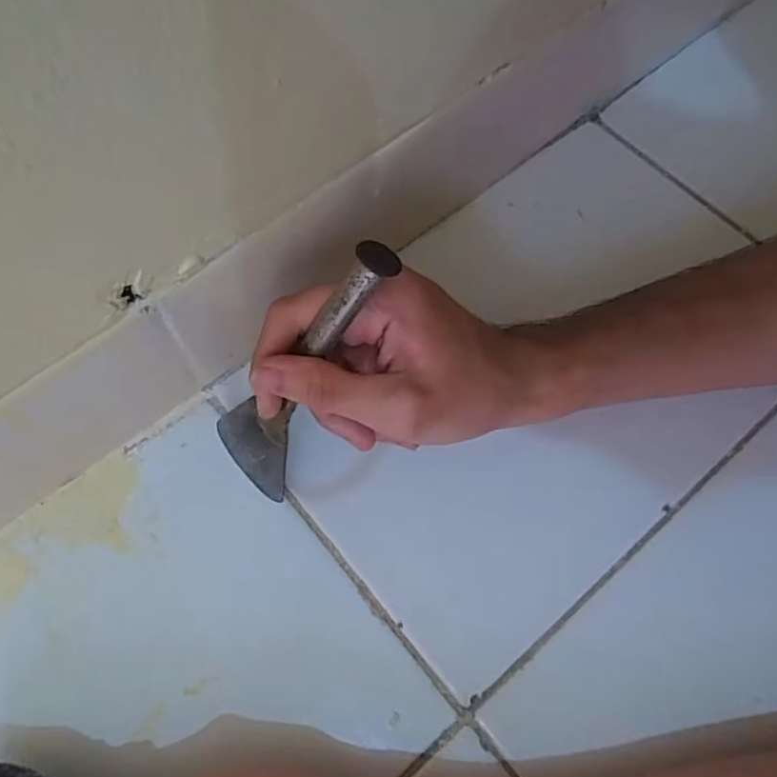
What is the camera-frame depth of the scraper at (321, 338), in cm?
25.7
